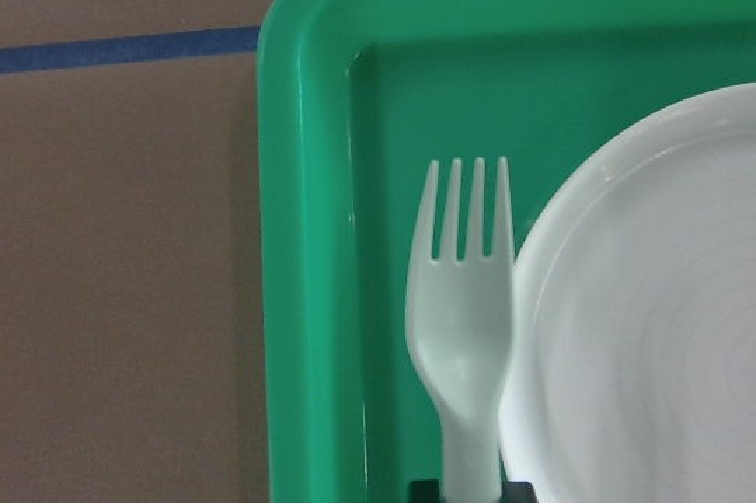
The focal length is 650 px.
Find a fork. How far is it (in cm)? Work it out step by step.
Location: (457, 299)
Opposite edges: (406, 329), (512, 329)
Span in pixels = 512 - 406 = 106 px
Physical span ~ 2.4 cm
Depth = focal length * physical span / span in pixels = 650 * 2.4 / 106 = 14.7 cm
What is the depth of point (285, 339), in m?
0.196
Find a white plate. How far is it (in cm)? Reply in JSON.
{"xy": [694, 356], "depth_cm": 21.2}
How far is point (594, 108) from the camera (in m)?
0.224
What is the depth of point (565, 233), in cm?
21.6
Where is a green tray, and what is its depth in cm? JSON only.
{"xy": [523, 44], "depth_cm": 22.7}
